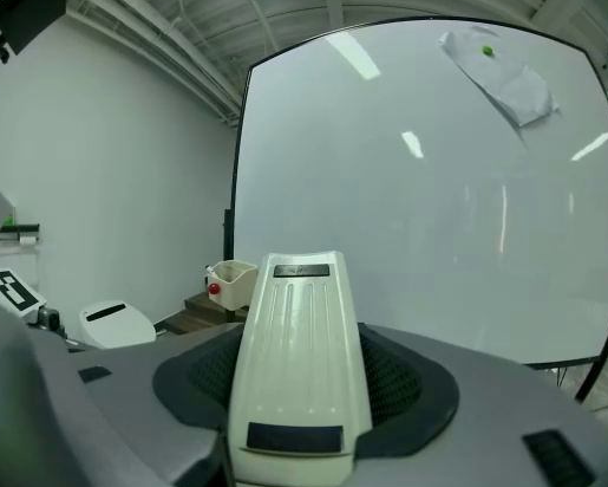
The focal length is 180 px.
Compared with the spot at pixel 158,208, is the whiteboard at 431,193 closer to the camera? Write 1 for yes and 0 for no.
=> 1
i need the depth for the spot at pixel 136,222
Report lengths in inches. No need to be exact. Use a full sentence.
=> The camera is separated from the spot at pixel 136,222 by 49 inches.
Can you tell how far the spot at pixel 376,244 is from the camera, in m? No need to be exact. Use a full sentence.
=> The estimated depth of the spot at pixel 376,244 from the camera is 0.36 metres.
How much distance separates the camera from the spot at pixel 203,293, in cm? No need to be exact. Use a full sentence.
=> The spot at pixel 203,293 lies at roughly 213 centimetres from the camera.
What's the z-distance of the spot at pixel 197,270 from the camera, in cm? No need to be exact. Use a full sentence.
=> The camera sees the spot at pixel 197,270 at a depth of 206 centimetres.
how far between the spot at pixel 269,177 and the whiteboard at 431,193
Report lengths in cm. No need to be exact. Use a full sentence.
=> From the spot at pixel 269,177 to the whiteboard at 431,193 it is 40 centimetres.
